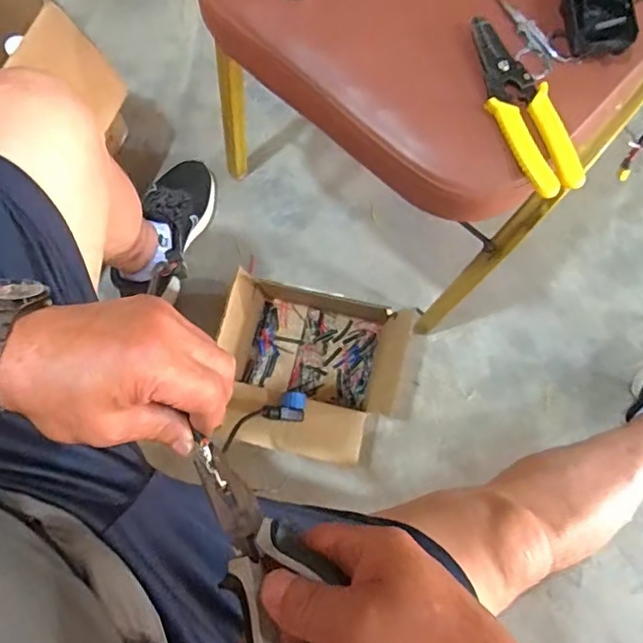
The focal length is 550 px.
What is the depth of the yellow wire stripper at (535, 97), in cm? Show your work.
Edges: (478, 17), (557, 195)
True span ≈ 15.8 cm
Span in the image = √((557 − 478)² + (195 − 17)²) = 195 px
Depth = focal length × true span / span in the image = 550 × 15.8 / 195 = 44.6 cm
